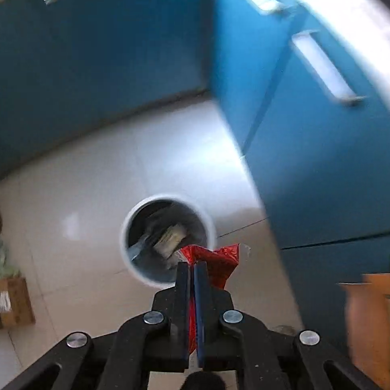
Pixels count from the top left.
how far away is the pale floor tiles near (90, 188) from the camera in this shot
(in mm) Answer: ~907 mm
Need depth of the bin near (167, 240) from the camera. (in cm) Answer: ~79 cm
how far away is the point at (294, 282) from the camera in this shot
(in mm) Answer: ~705 mm
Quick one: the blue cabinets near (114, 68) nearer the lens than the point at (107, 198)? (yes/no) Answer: yes
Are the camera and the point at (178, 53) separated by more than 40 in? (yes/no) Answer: no
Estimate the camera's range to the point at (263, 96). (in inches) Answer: ~20 in
